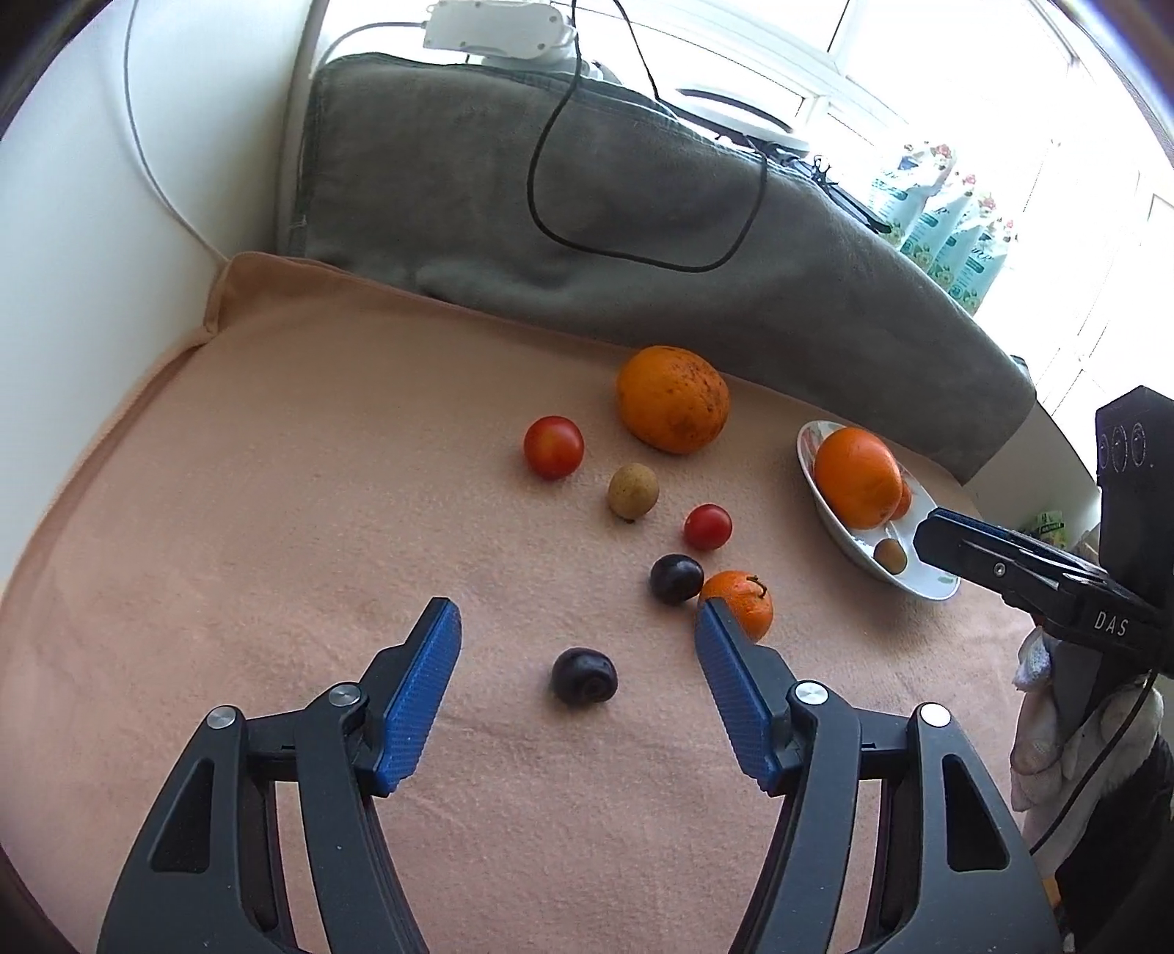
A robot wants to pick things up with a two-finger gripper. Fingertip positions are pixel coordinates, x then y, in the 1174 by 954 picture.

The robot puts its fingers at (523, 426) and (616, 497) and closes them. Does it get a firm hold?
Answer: No

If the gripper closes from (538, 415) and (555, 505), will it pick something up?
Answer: Yes

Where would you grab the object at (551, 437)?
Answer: [[503, 440], [597, 473]]

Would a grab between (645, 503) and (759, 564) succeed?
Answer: No

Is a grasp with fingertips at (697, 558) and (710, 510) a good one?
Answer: Yes

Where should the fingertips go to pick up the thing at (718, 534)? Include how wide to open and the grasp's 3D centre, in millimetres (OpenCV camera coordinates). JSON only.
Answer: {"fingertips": [[670, 504], [736, 564]], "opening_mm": 48, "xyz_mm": [66, 25, 233]}

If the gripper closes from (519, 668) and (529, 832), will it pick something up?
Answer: No

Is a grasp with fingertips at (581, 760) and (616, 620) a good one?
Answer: Yes

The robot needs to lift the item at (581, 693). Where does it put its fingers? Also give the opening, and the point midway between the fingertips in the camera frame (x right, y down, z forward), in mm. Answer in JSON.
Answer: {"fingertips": [[581, 631], [583, 730]], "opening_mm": 41, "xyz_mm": [1, 72, 158]}

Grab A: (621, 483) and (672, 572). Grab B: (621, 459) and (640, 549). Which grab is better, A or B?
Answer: B

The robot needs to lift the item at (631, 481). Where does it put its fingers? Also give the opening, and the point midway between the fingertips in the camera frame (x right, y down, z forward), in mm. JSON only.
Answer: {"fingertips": [[590, 478], [667, 521]], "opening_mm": 46, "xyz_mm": [26, 6, 232]}

